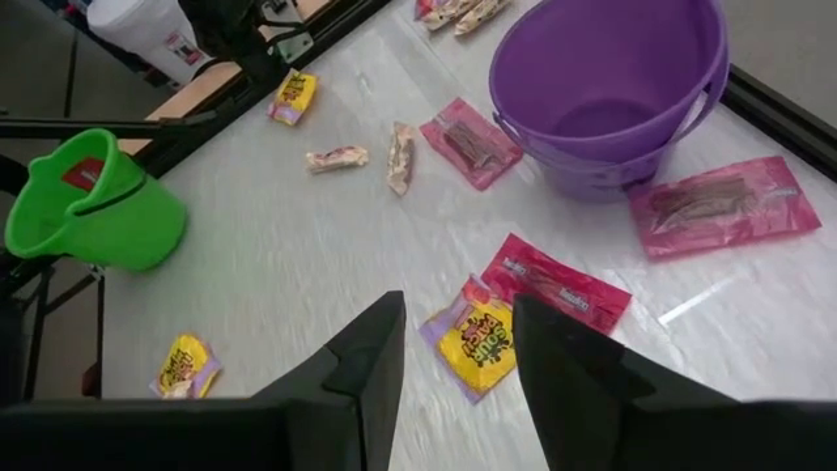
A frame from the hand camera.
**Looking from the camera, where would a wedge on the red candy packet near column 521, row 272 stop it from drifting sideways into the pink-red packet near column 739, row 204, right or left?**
right

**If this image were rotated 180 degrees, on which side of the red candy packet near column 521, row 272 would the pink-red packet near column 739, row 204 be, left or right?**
left

